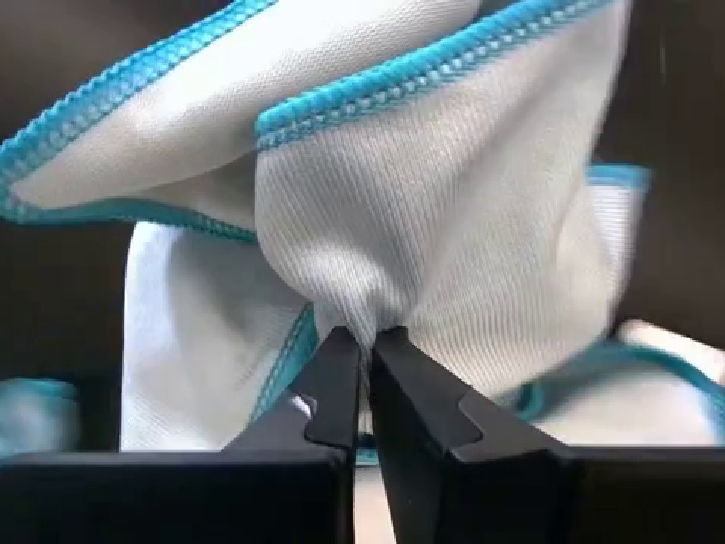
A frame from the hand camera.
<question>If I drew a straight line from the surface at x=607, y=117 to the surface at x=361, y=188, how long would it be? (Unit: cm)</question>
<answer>approx. 12.0 centimeters</answer>
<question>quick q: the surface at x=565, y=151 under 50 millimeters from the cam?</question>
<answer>nope</answer>
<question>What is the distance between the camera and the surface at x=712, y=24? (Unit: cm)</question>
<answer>approx. 16.8 centimeters</answer>
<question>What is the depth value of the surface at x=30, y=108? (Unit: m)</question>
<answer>approx. 0.196 meters</answer>
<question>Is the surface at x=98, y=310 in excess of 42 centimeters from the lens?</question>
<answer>nope</answer>
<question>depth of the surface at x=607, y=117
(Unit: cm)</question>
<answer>approx. 17.5 centimeters</answer>
